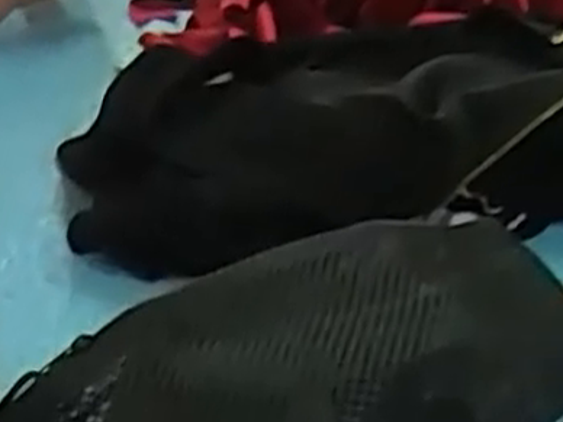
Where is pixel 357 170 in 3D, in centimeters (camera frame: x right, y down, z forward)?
(4.0, -2.2, 58.2)

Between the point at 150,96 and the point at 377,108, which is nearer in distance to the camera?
the point at 377,108

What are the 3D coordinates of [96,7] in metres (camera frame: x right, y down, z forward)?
(-0.157, -0.172, 0.913)

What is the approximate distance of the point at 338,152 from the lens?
0.58 meters

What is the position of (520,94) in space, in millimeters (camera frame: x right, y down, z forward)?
(124, -60, 575)

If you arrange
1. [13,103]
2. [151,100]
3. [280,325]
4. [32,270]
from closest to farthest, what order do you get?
[280,325]
[32,270]
[151,100]
[13,103]

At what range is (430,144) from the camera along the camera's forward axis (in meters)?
0.58

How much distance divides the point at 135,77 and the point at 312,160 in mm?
155

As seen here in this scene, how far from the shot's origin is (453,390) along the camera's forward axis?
15.13 inches

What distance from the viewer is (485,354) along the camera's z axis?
393mm

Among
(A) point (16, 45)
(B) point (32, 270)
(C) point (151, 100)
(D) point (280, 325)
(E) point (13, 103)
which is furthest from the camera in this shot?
(A) point (16, 45)

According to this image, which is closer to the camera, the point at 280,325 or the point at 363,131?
the point at 280,325

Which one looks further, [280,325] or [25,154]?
[25,154]

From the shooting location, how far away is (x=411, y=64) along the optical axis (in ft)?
2.01

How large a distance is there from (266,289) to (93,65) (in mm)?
477

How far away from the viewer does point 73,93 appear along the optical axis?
2.616ft

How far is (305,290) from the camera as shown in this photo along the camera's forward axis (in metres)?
0.41

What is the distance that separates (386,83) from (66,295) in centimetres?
20.7

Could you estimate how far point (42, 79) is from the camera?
0.82m

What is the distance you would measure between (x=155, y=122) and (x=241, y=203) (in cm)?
9.3

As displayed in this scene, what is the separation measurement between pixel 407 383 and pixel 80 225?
0.24 metres

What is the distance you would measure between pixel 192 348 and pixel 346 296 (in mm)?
61

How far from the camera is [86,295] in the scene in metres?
0.57
